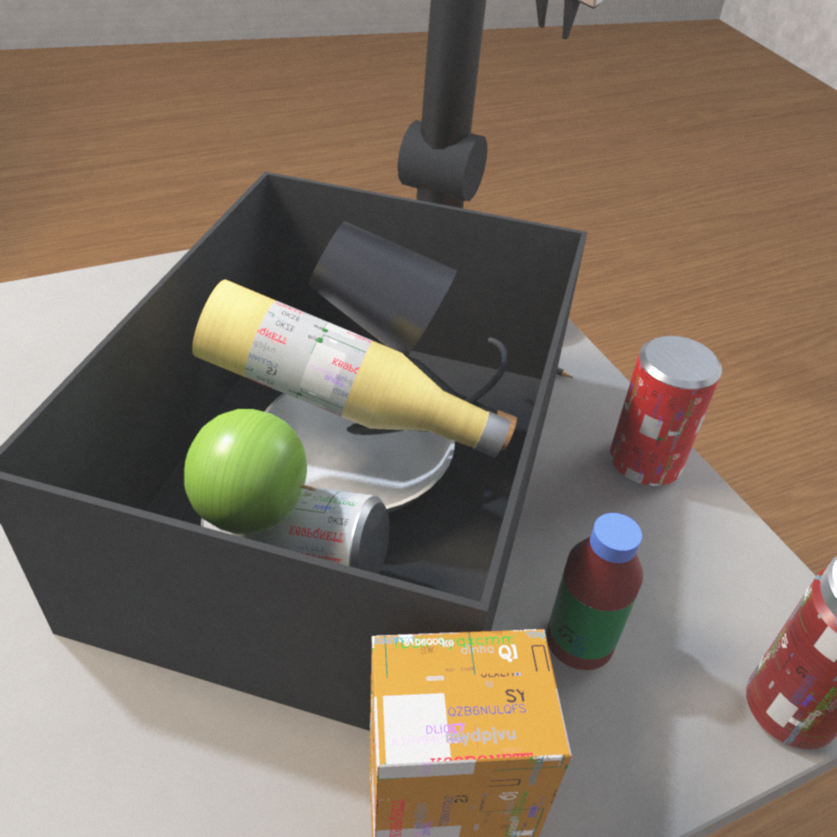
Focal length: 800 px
Please tell me the depth of the can at pixel <664, 409> as seen from the camera.
(1) 125.0 cm
(2) 64.6 cm
2

Depth to the cup at pixel <381, 285>, please.
(1) 96.5 cm
(2) 60.3 cm
2

Say whether the spot at <316, 483> is located less than 130 cm from the camera that shot this.
(1) No
(2) Yes
2

For my depth test, please say which of the box at pixel <464, 735> and the bottle at pixel <596, 593> is the farther object.
(1) the box
(2) the bottle
2

please estimate depth for the spot at <326, 13>
(1) 353.5 cm
(2) 760.8 cm
1

i need the depth for the spot at <433, 42>
(1) 79.7 cm
(2) 132.1 cm
1

Seen from the camera, which is farther off, the spot at <249, 249> or the spot at <771, 625>?
(1) the spot at <249, 249>
(2) the spot at <771, 625>
1

Give the depth of the spot at <218, 407> relative to the camera.
(1) 149.1 cm
(2) 75.1 cm
2

